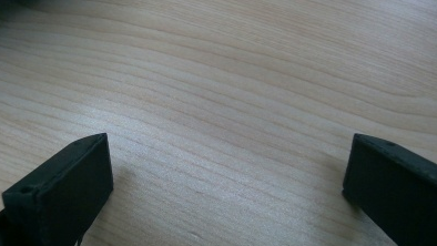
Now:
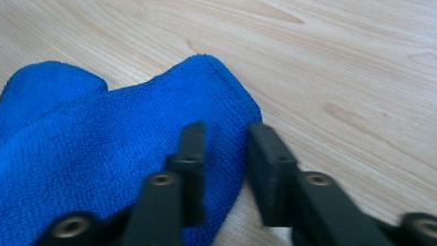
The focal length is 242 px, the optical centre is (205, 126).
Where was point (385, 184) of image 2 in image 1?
out of view
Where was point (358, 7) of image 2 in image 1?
out of view
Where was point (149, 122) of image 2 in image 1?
out of view
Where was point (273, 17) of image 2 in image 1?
out of view
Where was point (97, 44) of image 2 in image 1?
out of view
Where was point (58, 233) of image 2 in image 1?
on the gripper
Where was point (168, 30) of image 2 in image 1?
out of view
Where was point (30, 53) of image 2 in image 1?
out of view
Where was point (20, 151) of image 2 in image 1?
out of view
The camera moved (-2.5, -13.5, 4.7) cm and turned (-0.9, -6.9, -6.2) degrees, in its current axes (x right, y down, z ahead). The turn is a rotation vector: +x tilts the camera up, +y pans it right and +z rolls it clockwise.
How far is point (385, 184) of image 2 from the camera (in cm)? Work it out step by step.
Same point in image 1: out of view, so can't triangulate
Depth ≈ 10.9 cm
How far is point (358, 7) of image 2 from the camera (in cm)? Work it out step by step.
Same point in image 1: out of view, so can't triangulate
Depth ≈ 15.9 cm
